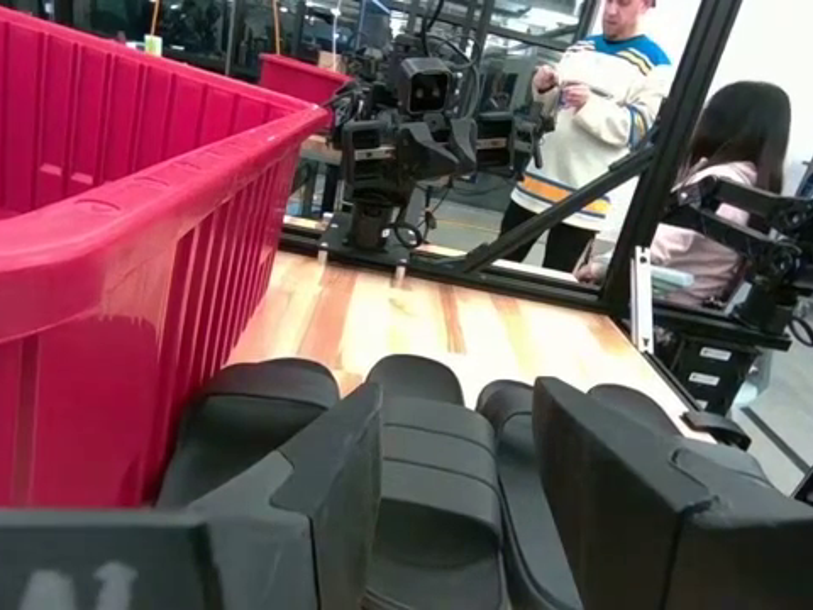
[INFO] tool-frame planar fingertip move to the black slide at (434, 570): 0.0 centimeters left / 16.3 centimeters down
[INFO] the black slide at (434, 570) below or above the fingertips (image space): below
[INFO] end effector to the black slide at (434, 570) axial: 11.9 centimeters
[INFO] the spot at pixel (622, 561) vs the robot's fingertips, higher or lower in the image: lower
